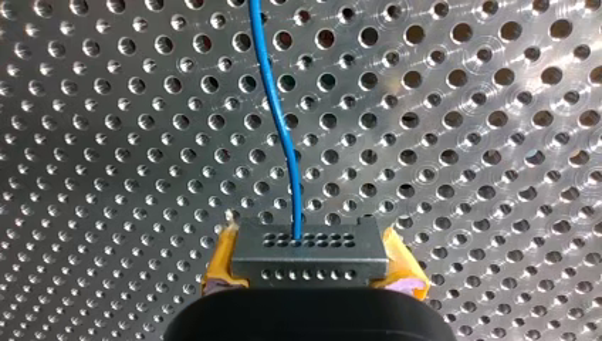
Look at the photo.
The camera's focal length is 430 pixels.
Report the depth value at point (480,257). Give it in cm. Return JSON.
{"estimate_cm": 24.4}
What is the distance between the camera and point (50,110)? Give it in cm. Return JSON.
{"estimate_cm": 24.1}
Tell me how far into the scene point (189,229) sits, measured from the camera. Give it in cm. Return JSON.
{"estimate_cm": 27.0}
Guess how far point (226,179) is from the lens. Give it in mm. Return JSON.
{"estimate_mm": 245}
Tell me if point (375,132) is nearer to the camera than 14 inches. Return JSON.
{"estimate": true}
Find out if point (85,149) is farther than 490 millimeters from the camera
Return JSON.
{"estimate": false}
